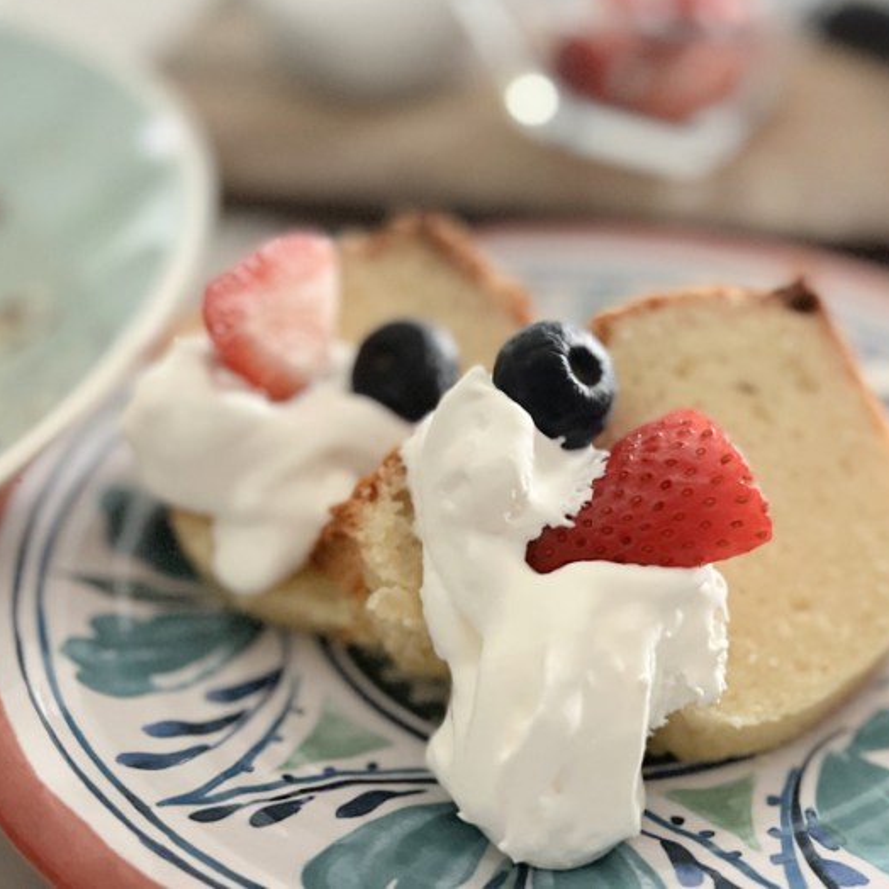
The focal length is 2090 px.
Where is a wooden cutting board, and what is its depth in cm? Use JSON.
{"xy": [506, 173], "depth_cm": 47.0}
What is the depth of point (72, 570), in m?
0.327
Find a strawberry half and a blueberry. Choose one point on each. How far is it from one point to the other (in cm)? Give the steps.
Strawberry half: pixel (664, 501), depth ≈ 29.1 cm
Blueberry: pixel (559, 380), depth ≈ 29.9 cm
Offset across the image ≈ 2.3 cm
Depth offset = 29.9 - 29.1 = 0.8 cm
Straight-line distance = √(offset across the image² + depth offset²) = √(2.3² + 0.8²) = 2.4 cm
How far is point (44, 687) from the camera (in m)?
0.303
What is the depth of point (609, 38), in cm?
47.1
